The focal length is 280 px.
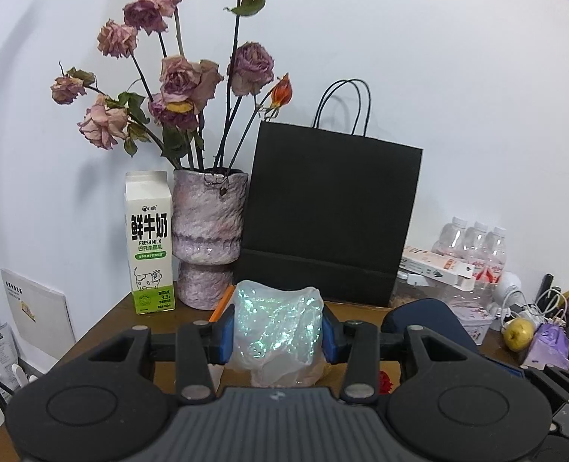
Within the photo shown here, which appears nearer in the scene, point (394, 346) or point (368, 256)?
point (394, 346)

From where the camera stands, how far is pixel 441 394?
0.051m

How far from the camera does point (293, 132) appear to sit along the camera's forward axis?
0.398 metres

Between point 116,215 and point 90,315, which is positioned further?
point 90,315

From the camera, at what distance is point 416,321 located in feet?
0.542

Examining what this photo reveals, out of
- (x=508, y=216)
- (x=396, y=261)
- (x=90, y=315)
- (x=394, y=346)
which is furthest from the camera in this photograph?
(x=90, y=315)

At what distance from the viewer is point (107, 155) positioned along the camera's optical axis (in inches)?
20.70

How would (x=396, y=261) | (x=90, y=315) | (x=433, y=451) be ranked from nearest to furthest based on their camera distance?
(x=433, y=451)
(x=396, y=261)
(x=90, y=315)

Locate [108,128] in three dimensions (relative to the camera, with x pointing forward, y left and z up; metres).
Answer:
(0.293, 0.227, 0.136)

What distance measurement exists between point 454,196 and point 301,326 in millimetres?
521

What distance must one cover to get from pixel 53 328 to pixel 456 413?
107.5 cm

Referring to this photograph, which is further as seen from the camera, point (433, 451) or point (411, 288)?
point (411, 288)

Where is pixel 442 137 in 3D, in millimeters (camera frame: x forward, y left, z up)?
(472, -315, 189)

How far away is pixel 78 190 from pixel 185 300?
411 millimetres

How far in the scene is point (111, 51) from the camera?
0.967 feet

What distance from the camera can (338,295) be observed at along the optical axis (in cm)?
43.9

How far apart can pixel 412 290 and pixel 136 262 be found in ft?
1.516

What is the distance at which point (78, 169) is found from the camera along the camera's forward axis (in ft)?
1.761

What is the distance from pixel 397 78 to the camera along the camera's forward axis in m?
0.452

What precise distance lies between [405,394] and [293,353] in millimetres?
71

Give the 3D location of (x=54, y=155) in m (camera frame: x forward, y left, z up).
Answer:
(0.530, 0.602, 0.206)

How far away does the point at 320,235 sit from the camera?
1.391ft

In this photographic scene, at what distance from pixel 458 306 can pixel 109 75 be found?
89.9cm
